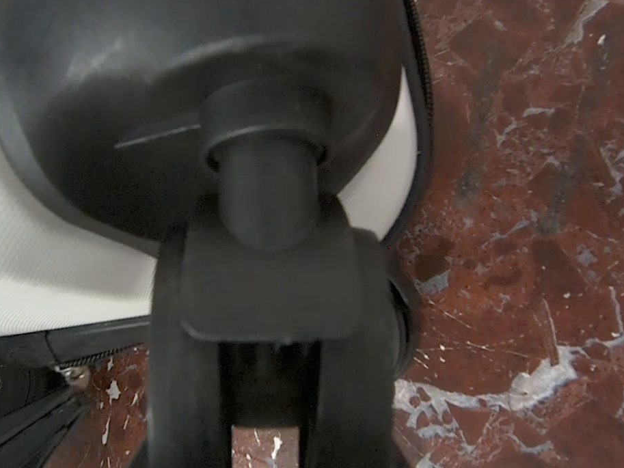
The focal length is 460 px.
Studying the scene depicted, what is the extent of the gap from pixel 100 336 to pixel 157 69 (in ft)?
0.398

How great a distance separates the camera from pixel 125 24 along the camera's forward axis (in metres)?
0.064

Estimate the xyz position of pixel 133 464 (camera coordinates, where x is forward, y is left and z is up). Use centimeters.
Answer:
(7.5, 2.9, -3.4)

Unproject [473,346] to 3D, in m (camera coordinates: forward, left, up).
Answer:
(0.250, -0.078, -0.051)

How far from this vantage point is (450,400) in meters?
0.248

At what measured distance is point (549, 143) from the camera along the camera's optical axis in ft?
0.846

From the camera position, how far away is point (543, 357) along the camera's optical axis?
243 mm

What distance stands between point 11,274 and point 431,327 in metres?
0.205

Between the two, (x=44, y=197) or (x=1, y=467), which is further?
(x=1, y=467)

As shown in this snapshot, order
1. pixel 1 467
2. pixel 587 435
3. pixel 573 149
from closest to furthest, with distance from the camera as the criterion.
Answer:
pixel 1 467 < pixel 587 435 < pixel 573 149

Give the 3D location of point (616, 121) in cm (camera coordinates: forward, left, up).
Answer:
(25.2, -15.4, 5.5)

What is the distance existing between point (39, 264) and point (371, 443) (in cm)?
8.0

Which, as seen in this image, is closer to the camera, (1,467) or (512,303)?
(1,467)

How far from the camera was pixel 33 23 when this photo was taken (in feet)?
0.226

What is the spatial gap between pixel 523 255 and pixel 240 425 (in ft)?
0.683

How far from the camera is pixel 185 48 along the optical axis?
6.2 cm

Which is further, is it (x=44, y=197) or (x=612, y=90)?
(x=612, y=90)

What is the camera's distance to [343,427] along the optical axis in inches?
2.78

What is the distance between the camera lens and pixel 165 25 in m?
0.063

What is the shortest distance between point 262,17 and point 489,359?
8.79 inches

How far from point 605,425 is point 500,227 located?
9.2cm

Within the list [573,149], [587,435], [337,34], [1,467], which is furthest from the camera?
[573,149]

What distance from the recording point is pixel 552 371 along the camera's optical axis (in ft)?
0.791
